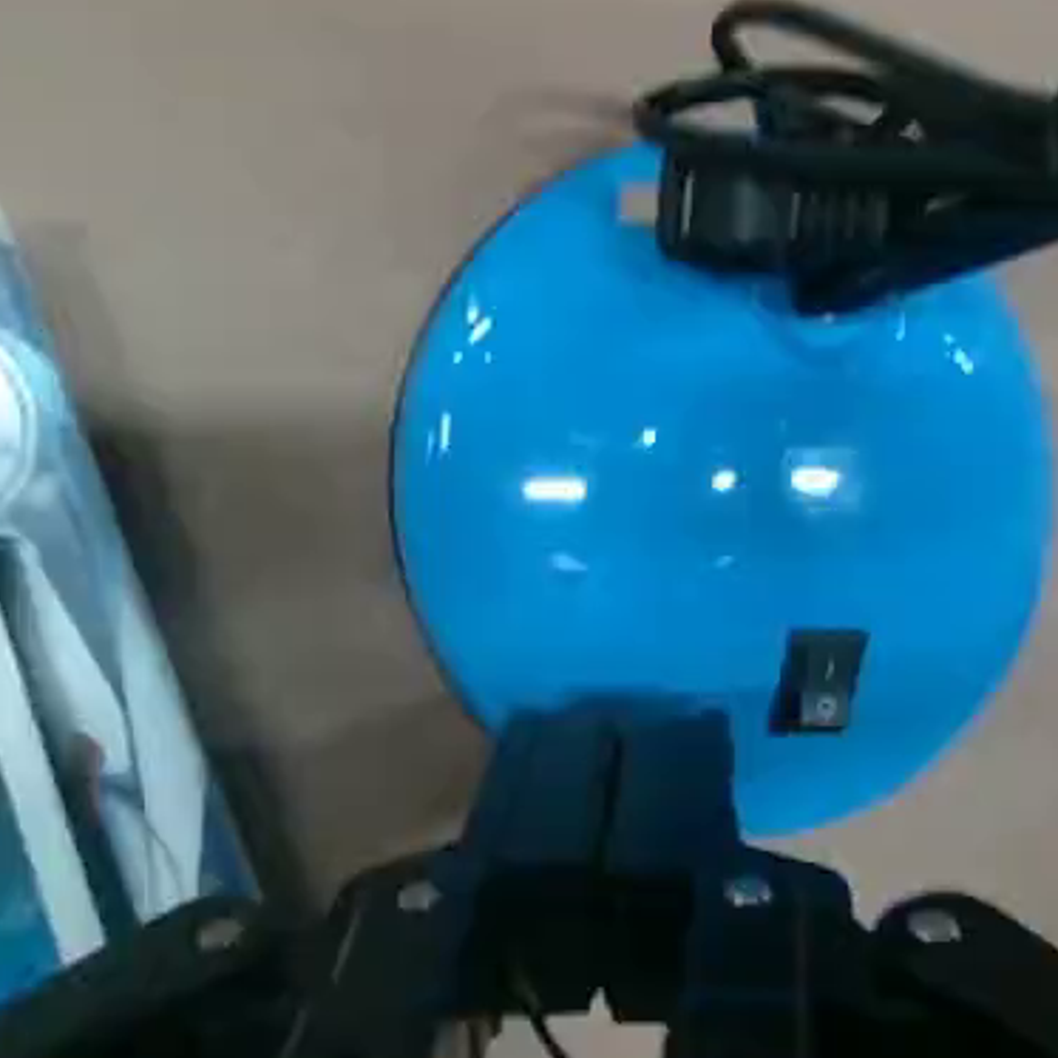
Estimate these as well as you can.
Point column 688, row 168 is 53 mm above the work surface.
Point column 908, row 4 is 0 mm above the work surface.
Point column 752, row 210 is 59 mm above the work surface.
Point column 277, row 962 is 105 mm above the work surface.
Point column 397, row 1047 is 124 mm above the work surface.
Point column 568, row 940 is 96 mm above the work surface.
